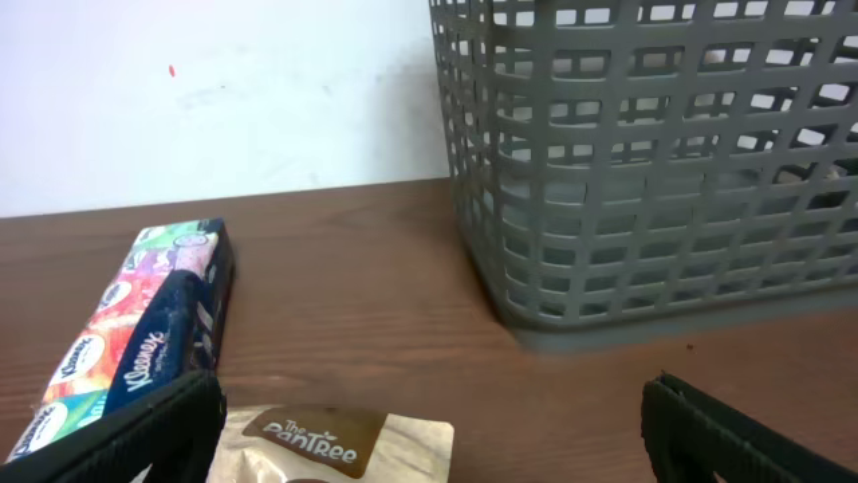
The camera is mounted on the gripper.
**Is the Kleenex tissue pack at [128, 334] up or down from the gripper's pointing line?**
down

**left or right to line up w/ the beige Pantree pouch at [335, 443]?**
left

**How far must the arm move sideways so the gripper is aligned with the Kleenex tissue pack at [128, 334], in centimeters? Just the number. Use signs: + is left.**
19.4

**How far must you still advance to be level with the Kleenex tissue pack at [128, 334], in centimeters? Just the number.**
15.1

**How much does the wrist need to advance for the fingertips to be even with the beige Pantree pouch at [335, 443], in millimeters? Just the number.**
97

